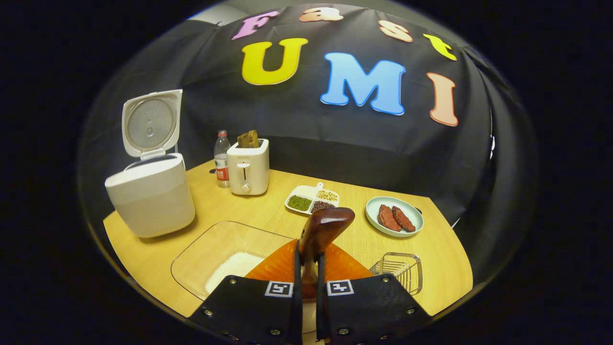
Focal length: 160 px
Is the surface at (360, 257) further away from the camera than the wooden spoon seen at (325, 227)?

yes

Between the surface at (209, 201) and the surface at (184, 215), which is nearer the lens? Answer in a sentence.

That would be the surface at (184, 215).

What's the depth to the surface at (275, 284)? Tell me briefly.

Approximately 6.3 centimeters.

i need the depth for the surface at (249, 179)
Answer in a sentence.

It's roughly 46.5 centimeters from the lens.

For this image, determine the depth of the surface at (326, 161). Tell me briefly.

Around 66.9 centimeters.

